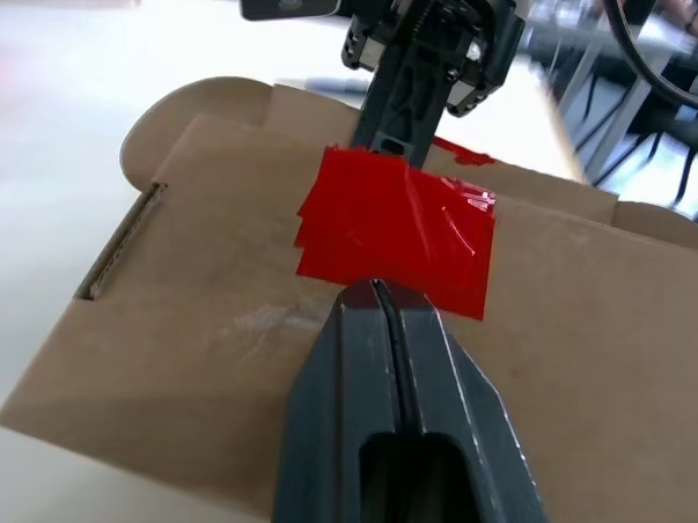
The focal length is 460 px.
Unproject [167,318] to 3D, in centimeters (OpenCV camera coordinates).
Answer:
(-4.0, 1.3, 10.0)

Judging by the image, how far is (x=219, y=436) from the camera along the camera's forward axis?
0.282 ft

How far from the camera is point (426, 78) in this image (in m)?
0.161

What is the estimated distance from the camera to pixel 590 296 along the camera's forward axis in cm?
11.5

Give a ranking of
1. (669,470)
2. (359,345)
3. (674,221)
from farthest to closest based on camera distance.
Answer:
(674,221) → (669,470) → (359,345)

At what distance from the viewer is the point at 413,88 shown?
161mm

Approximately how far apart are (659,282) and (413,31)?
0.374 feet

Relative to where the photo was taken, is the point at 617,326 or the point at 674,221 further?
the point at 674,221

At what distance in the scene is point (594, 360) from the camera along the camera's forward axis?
106 mm

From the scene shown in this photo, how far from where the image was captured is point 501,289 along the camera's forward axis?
0.114 metres

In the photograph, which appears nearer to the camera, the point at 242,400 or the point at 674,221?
the point at 242,400

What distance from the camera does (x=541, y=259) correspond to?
0.390 feet

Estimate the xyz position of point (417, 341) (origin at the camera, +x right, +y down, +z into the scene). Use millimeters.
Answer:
(10, 12, 69)

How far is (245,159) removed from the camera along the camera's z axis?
0.129 meters

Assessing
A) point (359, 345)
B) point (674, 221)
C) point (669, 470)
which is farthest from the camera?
point (674, 221)

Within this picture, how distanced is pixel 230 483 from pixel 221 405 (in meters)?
0.015

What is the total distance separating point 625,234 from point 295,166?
0.095 meters

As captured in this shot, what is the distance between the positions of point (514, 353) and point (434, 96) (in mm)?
98

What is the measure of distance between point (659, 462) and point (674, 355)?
27 mm

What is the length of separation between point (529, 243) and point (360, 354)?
74 millimetres

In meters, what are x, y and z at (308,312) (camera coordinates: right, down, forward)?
(-0.009, 0.011, 0.101)

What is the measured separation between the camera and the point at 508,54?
15.8 cm
